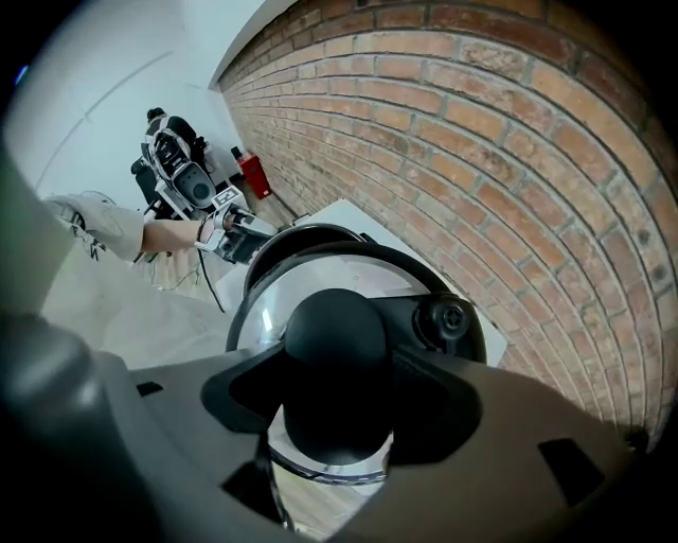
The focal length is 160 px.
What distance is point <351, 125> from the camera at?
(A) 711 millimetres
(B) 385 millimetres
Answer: (B)
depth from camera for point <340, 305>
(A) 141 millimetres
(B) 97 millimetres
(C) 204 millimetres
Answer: (B)
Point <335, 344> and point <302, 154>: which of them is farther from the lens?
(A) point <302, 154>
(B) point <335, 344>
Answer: (A)
